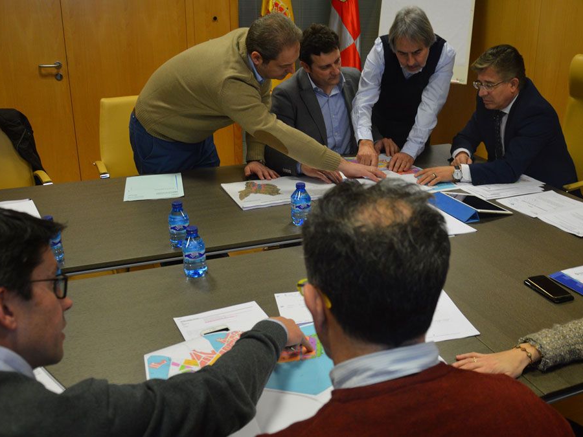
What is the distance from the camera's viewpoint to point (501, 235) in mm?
2183

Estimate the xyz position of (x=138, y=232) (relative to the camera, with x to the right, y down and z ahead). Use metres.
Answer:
(-0.58, 0.05, 2.26)

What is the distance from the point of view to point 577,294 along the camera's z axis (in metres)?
1.74

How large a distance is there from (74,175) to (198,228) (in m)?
3.08

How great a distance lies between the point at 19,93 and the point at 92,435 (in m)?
4.27

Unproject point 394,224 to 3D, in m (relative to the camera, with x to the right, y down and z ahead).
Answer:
(0.16, 0.01, 0.89)

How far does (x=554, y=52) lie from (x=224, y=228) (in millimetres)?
3373

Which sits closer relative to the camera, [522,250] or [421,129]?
[522,250]

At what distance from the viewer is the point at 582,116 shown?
10.1 ft

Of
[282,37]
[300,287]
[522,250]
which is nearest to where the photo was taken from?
[300,287]

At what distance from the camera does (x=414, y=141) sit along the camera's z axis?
3.13 m

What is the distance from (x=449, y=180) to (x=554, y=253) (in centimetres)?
84

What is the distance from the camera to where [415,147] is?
3.11 m

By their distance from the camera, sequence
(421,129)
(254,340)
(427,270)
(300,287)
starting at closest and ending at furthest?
1. (427,270)
2. (300,287)
3. (254,340)
4. (421,129)

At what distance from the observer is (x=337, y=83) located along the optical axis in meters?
3.28

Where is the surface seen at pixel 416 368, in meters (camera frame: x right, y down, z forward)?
(0.19, 0.22, 0.87)

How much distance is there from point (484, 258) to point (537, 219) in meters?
0.49

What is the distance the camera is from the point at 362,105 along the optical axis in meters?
3.26

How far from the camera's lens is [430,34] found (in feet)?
9.95

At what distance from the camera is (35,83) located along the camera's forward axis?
183 inches

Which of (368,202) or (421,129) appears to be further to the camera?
(421,129)

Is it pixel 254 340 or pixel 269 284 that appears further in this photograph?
pixel 269 284

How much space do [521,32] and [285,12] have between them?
195 centimetres
